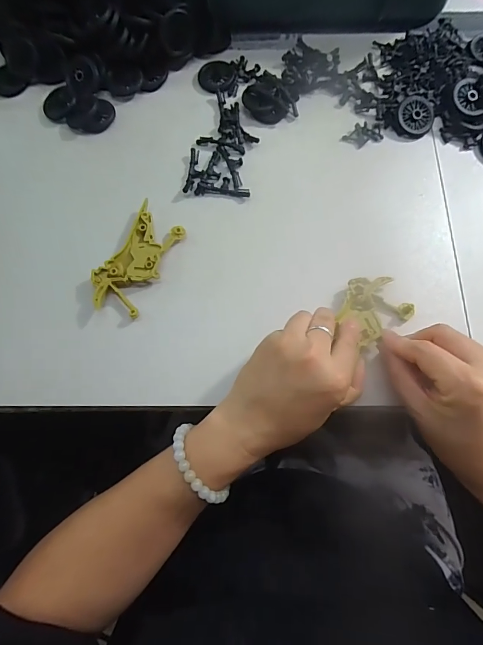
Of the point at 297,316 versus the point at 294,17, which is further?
the point at 294,17

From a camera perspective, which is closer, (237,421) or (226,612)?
(237,421)

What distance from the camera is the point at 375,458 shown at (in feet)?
1.428

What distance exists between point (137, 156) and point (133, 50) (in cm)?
10.8

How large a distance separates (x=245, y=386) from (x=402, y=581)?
292 millimetres

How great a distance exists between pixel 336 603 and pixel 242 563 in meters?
0.102

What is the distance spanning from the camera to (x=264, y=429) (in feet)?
0.791

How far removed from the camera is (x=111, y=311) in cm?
31.5

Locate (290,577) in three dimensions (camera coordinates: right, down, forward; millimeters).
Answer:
(50, 259, 377)

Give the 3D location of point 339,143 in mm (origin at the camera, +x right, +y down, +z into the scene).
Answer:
(96, -176, 365)

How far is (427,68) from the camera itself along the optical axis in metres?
0.380

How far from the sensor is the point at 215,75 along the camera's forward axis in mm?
386

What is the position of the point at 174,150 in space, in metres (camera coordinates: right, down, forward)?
(-0.067, -0.171, 0.368)

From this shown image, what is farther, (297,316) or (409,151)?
(409,151)

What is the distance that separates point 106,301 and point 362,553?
36.6cm

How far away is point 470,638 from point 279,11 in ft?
2.142

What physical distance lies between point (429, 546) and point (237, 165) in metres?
0.431

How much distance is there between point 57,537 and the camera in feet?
0.857

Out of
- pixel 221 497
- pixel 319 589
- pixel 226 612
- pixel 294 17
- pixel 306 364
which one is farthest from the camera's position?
pixel 294 17

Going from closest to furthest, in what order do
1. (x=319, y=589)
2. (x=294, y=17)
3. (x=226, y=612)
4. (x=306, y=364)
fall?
(x=306, y=364)
(x=226, y=612)
(x=319, y=589)
(x=294, y=17)

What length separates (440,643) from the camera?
0.335 metres

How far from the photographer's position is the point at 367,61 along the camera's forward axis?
0.386 metres

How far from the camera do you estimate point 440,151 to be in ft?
1.186
